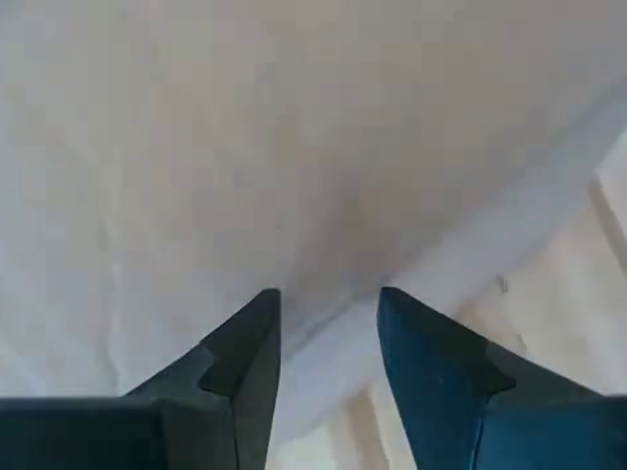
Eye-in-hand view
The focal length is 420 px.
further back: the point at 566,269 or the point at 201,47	the point at 566,269
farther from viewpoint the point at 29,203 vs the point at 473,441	the point at 29,203
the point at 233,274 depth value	6 inches
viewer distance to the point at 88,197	7 inches
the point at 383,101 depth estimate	6 inches
